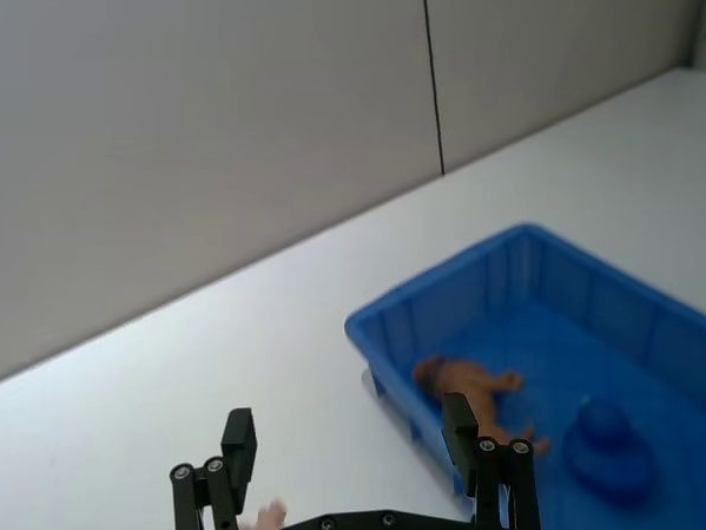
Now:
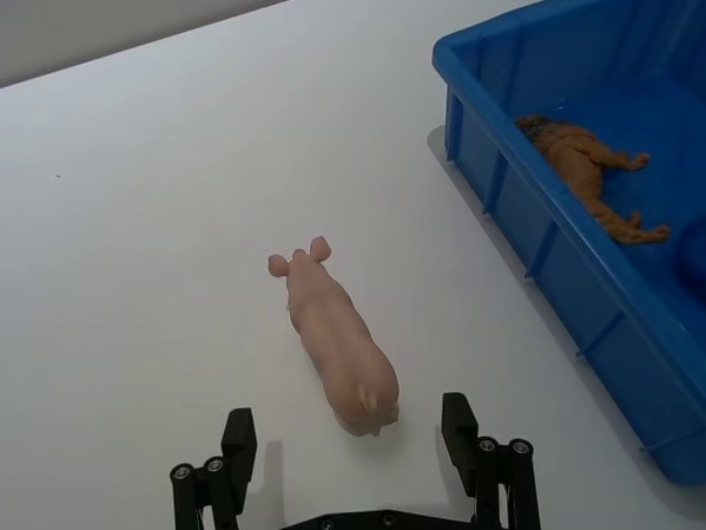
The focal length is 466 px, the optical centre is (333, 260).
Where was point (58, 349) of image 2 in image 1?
out of view
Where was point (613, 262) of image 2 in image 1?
hidden
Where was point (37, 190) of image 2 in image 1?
[34, 483]
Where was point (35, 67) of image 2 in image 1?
[34, 360]
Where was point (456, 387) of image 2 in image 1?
out of view
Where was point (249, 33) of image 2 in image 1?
[211, 306]
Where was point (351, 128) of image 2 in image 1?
[300, 379]
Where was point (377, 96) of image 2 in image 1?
[318, 347]
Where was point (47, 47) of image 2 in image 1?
[46, 343]
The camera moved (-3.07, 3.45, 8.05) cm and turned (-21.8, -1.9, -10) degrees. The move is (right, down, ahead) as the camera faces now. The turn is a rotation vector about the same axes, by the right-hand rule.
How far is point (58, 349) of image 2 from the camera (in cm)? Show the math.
Match in image 1: out of view, so can't triangulate
Estimated depth ≈ 25.4 cm
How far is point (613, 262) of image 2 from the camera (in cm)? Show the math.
Match in image 1: hidden, so can't triangulate
Estimated depth ≈ 16.4 cm
